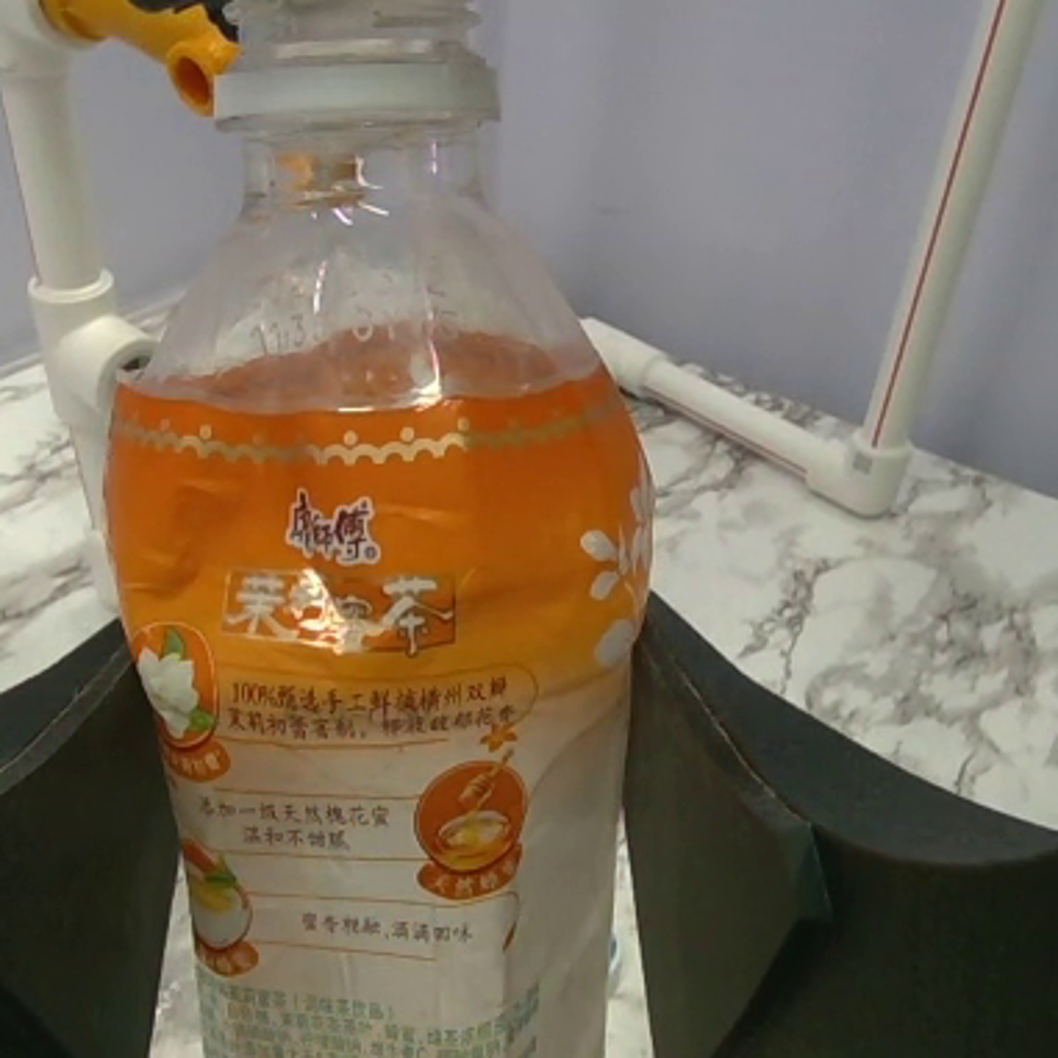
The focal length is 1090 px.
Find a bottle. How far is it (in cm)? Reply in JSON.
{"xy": [381, 484], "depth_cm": 10.2}
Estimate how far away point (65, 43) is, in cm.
35.8
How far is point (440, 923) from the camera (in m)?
0.113
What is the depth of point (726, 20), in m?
0.704
